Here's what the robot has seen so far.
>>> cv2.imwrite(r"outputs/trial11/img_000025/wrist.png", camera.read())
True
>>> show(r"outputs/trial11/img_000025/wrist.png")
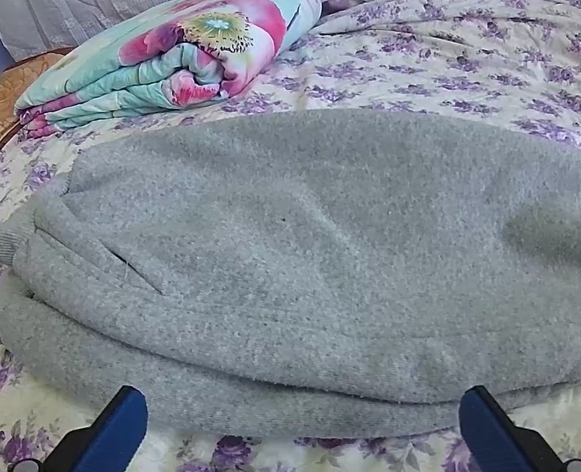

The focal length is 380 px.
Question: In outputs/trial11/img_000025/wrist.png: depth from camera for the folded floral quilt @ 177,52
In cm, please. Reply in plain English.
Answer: Somewhere near 39.4 centimetres.

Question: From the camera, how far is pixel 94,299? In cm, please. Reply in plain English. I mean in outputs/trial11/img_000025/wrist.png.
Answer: Approximately 14.5 centimetres.

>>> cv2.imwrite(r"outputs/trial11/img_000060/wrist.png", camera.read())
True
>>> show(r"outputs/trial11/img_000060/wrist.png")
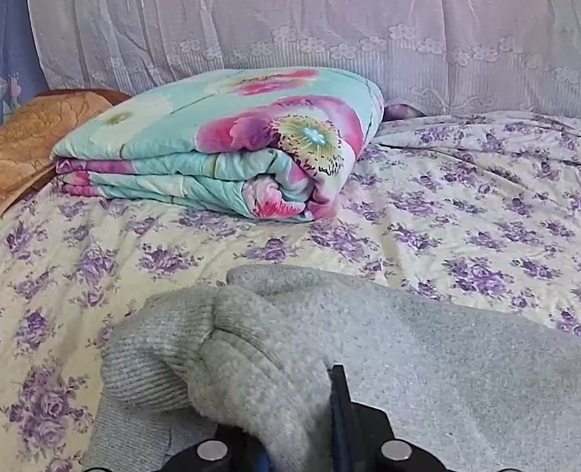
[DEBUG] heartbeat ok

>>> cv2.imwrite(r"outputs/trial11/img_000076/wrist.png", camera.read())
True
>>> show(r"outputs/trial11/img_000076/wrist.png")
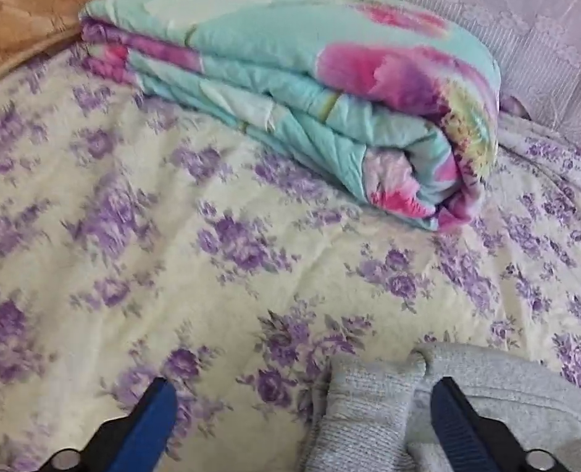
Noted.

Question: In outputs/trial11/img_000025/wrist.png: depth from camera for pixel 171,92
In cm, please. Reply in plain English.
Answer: Maybe 41.1 centimetres.

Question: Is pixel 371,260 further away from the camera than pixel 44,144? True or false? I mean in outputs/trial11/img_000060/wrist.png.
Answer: False.

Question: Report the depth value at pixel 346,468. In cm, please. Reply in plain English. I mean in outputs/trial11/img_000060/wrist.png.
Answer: 6.9 centimetres.

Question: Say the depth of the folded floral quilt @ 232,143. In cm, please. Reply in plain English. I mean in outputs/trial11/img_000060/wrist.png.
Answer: It's about 41.6 centimetres away.

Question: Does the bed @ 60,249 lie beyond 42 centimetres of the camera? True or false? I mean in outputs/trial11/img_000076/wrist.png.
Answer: False.

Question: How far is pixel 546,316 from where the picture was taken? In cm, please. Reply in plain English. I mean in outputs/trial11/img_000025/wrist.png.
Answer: I'd say 13.6 centimetres.

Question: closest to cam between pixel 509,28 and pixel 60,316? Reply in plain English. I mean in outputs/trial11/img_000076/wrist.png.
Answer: It's pixel 60,316.

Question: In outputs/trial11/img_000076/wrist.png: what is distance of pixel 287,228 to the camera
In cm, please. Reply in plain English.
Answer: It's 24.8 centimetres away.

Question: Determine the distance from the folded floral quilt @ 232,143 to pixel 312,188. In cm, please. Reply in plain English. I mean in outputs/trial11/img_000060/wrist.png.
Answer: About 10.3 centimetres.

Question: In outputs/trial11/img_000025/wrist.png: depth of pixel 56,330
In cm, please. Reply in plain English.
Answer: Around 14.6 centimetres.

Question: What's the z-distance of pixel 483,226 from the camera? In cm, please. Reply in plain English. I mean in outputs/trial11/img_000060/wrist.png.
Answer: Roughly 46.9 centimetres.

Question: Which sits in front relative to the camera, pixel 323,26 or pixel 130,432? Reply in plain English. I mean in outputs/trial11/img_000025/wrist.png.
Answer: Pixel 130,432 is nearer the lens.

